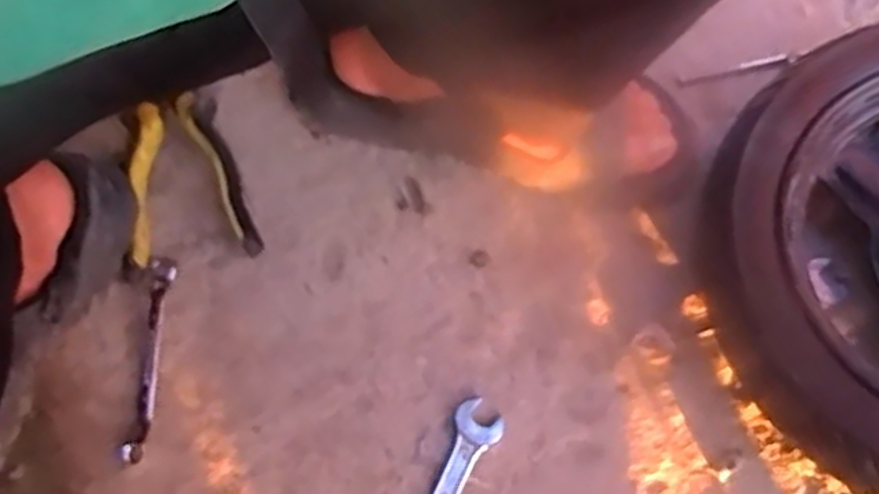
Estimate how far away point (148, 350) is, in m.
0.573
